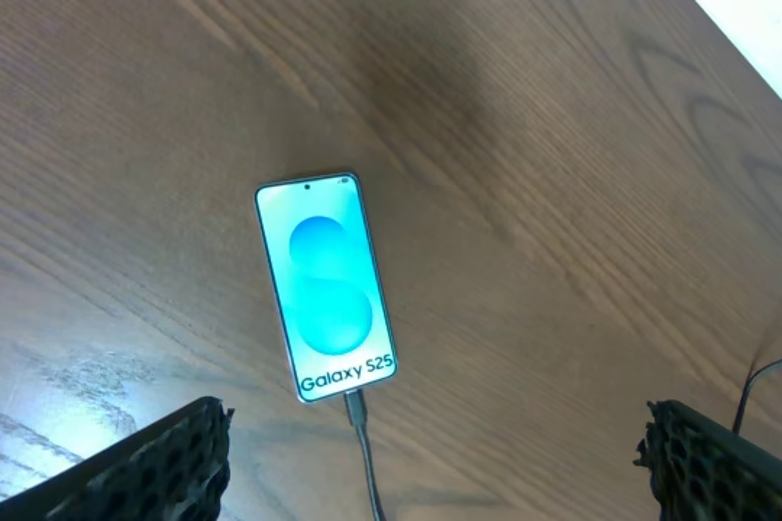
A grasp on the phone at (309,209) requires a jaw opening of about 6.7 centimeters.
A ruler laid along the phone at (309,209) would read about 14.4 centimeters.
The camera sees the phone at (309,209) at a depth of 31.1 centimeters.
